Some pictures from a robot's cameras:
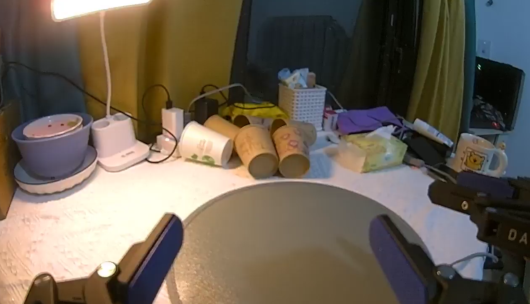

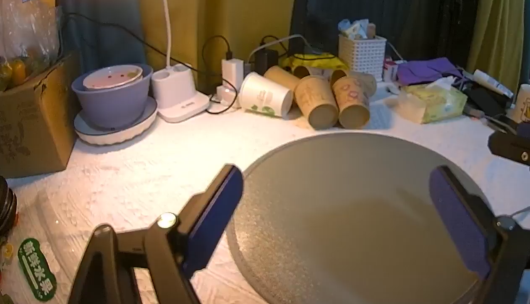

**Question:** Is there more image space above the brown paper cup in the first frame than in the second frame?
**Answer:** Yes.

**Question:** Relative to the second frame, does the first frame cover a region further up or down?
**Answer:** Up.

